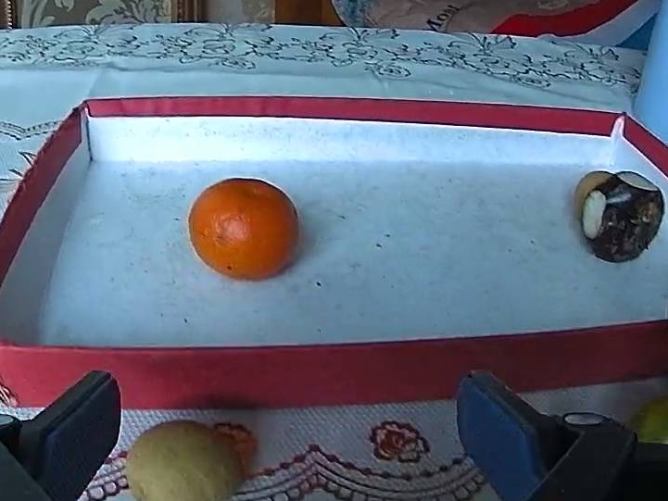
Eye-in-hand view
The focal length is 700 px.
**Question:** I need the tangerine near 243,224 at the red-rimmed white tray near 444,257. Do I move it left or right in the picture? Answer in JSON.
**Answer:** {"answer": "right"}

**Question:** Does the tangerine measure narrower than 2 cm? Answer in JSON.
**Answer:** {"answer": false}

